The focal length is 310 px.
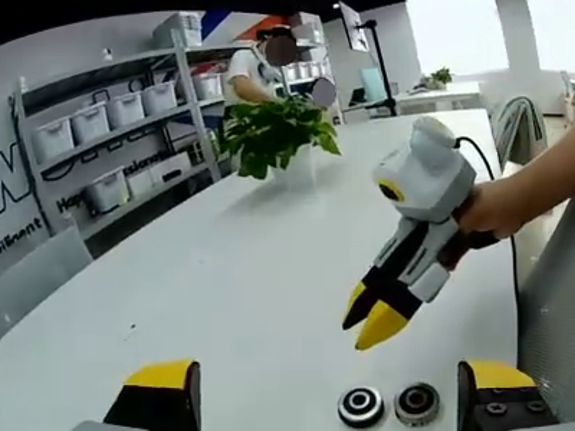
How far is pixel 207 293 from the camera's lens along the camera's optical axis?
533 millimetres

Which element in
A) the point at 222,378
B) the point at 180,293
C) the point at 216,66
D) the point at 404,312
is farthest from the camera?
the point at 216,66

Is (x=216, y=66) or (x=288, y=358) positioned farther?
(x=216, y=66)

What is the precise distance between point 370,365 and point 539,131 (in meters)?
0.953

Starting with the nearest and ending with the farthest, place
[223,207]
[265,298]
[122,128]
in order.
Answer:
[265,298] < [223,207] < [122,128]

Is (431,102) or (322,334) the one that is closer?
(322,334)

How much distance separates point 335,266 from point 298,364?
7.90 inches

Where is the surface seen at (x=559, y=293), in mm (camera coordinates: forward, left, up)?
(215, -281, -82)

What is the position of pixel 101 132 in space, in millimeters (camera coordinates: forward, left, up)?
(1861, 1382, 597)

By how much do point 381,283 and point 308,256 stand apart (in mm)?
281

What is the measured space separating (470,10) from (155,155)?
17.653 feet

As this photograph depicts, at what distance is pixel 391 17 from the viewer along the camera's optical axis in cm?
454.8

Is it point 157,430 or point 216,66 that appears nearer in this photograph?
point 157,430

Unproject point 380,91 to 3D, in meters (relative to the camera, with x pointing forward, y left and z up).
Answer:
(2.036, -0.652, 0.928)

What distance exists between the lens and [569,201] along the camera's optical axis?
226mm

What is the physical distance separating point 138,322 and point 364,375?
0.435 m

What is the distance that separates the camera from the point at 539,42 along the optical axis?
10.555ft

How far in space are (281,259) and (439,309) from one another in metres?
0.314

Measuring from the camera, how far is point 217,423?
274mm

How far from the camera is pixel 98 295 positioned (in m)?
0.677

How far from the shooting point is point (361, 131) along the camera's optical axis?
5.294 ft

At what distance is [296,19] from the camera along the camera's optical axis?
13.049ft

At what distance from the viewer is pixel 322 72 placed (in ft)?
13.898
